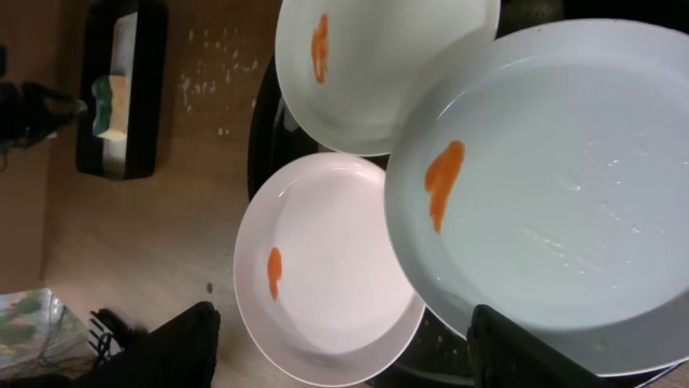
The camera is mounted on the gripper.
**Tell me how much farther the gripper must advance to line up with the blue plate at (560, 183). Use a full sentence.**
The gripper's remaining advance to be level with the blue plate at (560, 183) is 0.12 m.

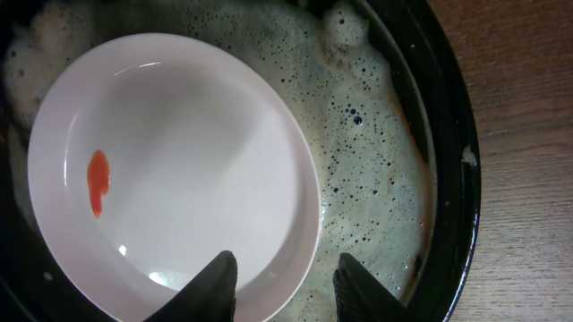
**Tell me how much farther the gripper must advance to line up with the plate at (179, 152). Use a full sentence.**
The gripper's remaining advance to be level with the plate at (179, 152) is 0.10 m.

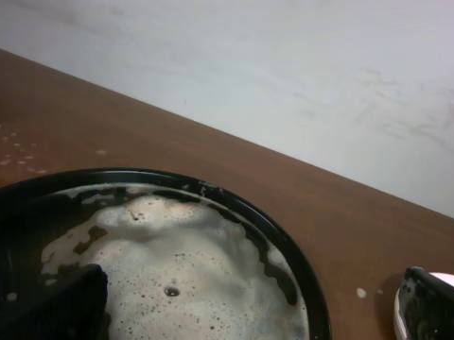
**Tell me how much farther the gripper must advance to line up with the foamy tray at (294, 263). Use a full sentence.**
The gripper's remaining advance to be level with the foamy tray at (294, 263) is 0.20 m.

